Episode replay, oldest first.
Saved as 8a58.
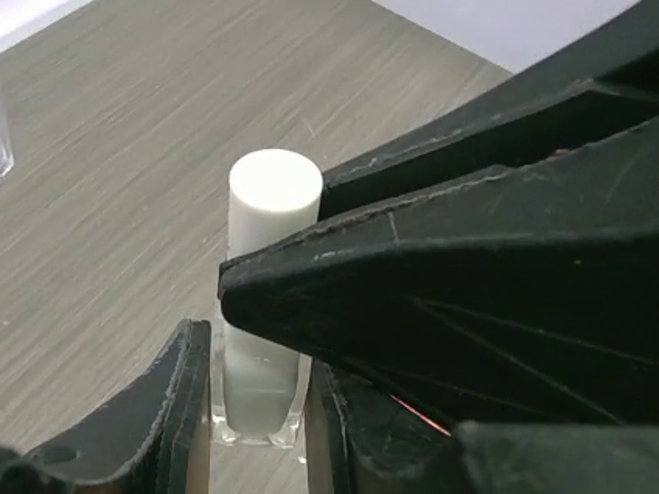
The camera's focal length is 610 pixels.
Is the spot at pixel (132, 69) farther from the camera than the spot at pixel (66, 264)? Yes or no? yes
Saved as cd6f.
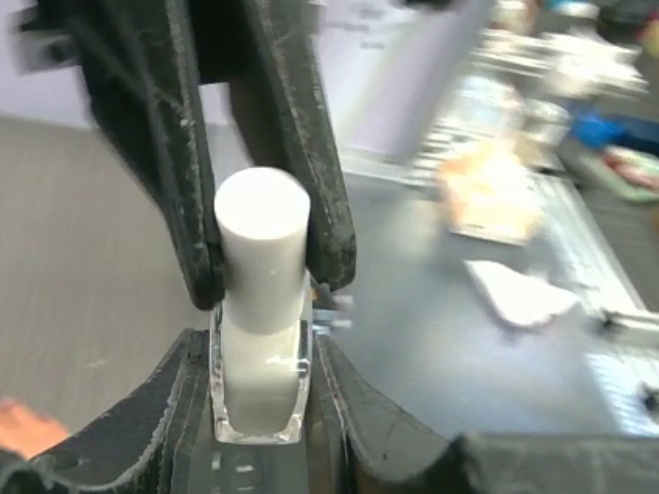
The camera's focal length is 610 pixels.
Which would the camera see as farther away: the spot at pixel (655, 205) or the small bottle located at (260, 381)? The spot at pixel (655, 205) is the farther one.
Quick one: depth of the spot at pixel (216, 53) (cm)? Its depth is about 14.5 cm.
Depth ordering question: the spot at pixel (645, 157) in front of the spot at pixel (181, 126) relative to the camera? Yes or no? no
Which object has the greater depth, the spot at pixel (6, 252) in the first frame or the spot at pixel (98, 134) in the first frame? The spot at pixel (98, 134) in the first frame, by depth.
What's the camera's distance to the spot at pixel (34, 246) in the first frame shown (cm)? Roughly 49.4 cm from the viewpoint.
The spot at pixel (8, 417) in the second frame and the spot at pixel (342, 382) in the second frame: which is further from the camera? My answer is the spot at pixel (8, 417) in the second frame.
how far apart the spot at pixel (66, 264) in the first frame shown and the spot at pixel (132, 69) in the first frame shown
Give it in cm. About 25.4 cm, straight-line.
